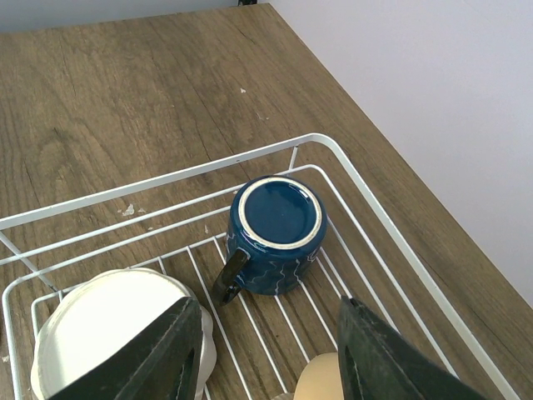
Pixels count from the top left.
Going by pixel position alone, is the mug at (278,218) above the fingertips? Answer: Yes.
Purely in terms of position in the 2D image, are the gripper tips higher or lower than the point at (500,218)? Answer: Lower.
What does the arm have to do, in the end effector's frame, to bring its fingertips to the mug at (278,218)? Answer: 0.7 centimeters to the right, 5.6 centimeters down and 16.5 centimeters forward.
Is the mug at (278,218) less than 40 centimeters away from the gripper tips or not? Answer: Yes.
